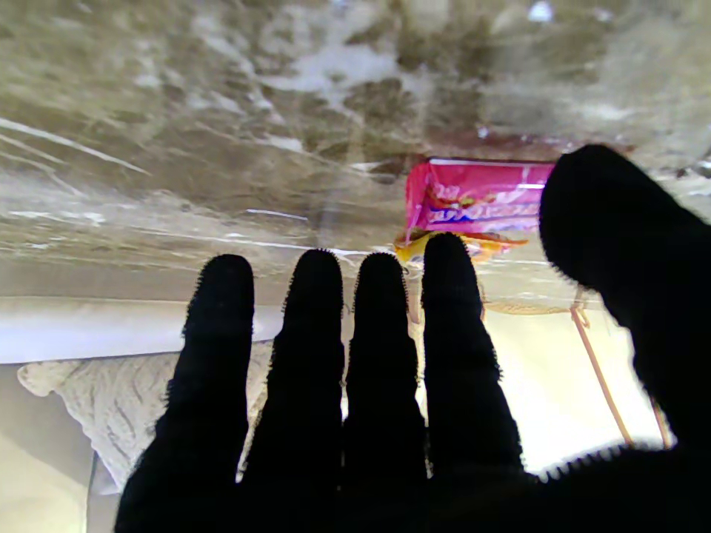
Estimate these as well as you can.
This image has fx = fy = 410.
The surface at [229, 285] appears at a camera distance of 12.2 cm.
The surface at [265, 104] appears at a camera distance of 9.0 cm.
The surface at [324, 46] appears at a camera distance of 7.1 cm.
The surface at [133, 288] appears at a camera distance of 34.5 cm.
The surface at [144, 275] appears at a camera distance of 34.3 cm.
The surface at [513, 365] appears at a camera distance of 43.8 cm.
